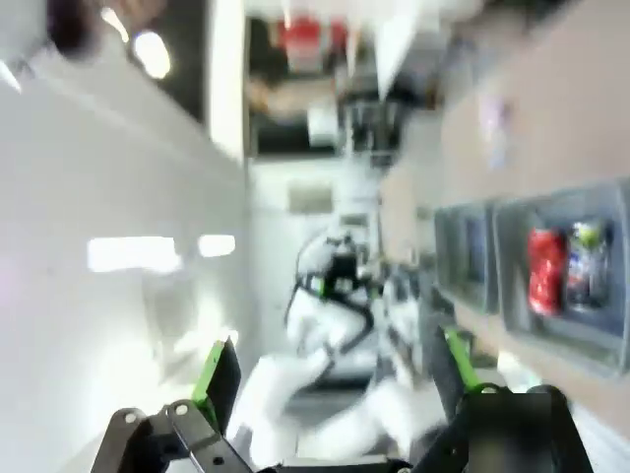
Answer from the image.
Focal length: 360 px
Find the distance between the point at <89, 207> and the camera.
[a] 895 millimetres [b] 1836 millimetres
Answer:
b
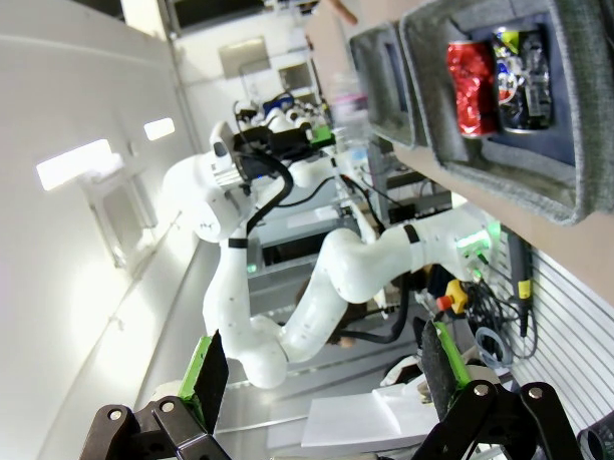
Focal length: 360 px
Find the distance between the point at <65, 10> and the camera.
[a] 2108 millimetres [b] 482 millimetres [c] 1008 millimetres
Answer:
a
